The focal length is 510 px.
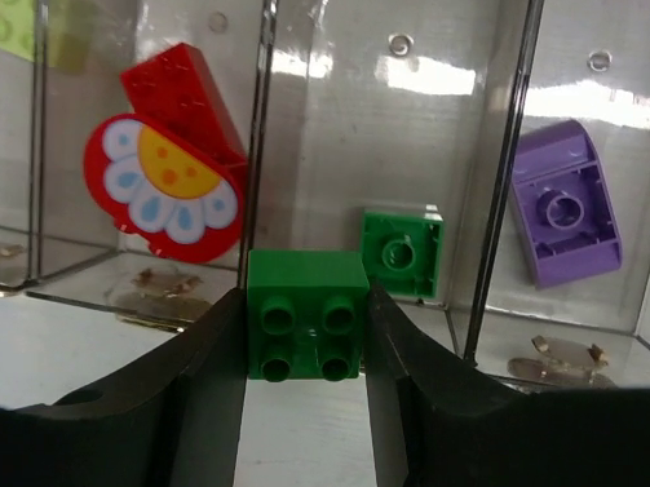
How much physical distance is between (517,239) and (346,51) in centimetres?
10.7

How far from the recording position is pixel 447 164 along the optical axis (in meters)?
0.215

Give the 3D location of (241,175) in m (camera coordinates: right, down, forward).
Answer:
(-0.030, -0.024, 0.180)

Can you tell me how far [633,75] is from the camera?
0.198 meters

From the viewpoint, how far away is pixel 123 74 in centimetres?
20.7

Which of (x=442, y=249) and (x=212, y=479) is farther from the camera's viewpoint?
(x=442, y=249)

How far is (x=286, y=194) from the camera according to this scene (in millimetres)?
228

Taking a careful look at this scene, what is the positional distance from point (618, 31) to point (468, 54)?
0.058 meters

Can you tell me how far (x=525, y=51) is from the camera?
148 mm

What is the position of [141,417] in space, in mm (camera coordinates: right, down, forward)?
(-22, 21, 61)

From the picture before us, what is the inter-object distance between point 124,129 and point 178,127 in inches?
1.34

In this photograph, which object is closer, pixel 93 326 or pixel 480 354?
pixel 480 354

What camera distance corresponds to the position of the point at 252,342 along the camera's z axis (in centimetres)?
13.6

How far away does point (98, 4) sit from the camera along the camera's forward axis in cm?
22.5

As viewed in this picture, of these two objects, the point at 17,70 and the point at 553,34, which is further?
the point at 17,70

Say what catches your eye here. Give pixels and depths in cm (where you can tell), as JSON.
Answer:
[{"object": "clear containers", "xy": [278, 72]}, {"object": "pale yellow-green brick", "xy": [20, 14], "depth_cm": 21.1}, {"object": "purple brick", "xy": [566, 202], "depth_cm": 19.2}, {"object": "single green brick", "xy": [305, 311], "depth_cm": 13.5}]

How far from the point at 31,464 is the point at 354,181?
189mm

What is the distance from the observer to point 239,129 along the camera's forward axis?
0.226 meters
